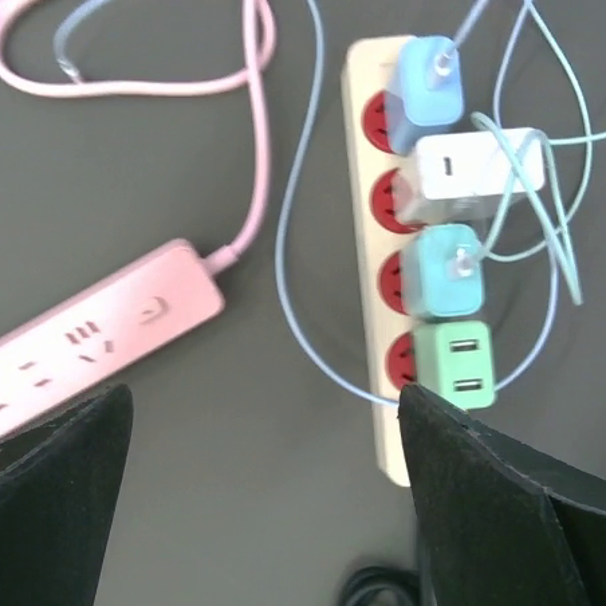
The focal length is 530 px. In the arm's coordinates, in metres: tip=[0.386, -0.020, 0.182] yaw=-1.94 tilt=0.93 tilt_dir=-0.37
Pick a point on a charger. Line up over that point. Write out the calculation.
Charger: at (425, 101)
Going straight down, the gripper lands at: (267, 376)
Offset right in the image ≈ 0.074 m
Offset up in the image ≈ 0.130 m
Image right, in the arm's axes = (cos(yaw), sin(yaw)) = (cos(-1.94), sin(-1.94)) = (-0.361, -0.933)
Image up, in the arm's axes = (-sin(yaw), cos(yaw)) = (0.933, -0.361)
Move = offset right * image right + offset up * image up = 0.074 * (-0.361, -0.933) + 0.130 * (0.933, -0.361) = (0.095, -0.116) m
Target = tip + move = (0.386, -0.020) + (0.095, -0.116) = (0.481, -0.136) m
Distance to move = sqrt(0.095^2 + (-0.116)^2) = 0.150 m
Lined up before moving (within 0.02 m)? 0.150 >= 0.02, so no
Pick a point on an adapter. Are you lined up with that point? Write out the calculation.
Adapter: at (443, 275)
Going straight down, the gripper lands at: (267, 376)
Offset right in the image ≈ 0.082 m
Offset up in the image ≈ 0.049 m
Image right, in the arm's axes = (cos(yaw), sin(yaw)) = (cos(-1.94), sin(-1.94)) = (-0.361, -0.933)
Image up, in the arm's axes = (-sin(yaw), cos(yaw)) = (0.933, -0.361)
Move = offset right * image right + offset up * image up = 0.082 * (-0.361, -0.933) + 0.049 * (0.933, -0.361) = (0.016, -0.094) m
Target = tip + move = (0.386, -0.020) + (0.016, -0.094) = (0.402, -0.114) m
Distance to move = sqrt(0.016^2 + (-0.094)^2) = 0.095 m
Lined up (within 0.02 m)? 0.095 >= 0.02, so no
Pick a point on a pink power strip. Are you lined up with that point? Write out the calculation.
Pink power strip: at (165, 294)
Going straight down, the gripper lands at: (267, 376)
Offset right in the image ≈ -0.056 m
Offset up in the image ≈ 0.045 m
Image right, in the arm's axes = (cos(yaw), sin(yaw)) = (cos(-1.94), sin(-1.94)) = (-0.361, -0.933)
Image up, in the arm's axes = (-sin(yaw), cos(yaw)) = (0.933, -0.361)
Move = offset right * image right + offset up * image up = -0.056 * (-0.361, -0.933) + 0.045 * (0.933, -0.361) = (0.062, 0.036) m
Target = tip + move = (0.386, -0.020) + (0.062, 0.036) = (0.448, 0.016) m
Distance to move = sqrt(0.062^2 + 0.036^2) = 0.072 m
Lined up (within 0.02 m)? 0.072 >= 0.02, so no
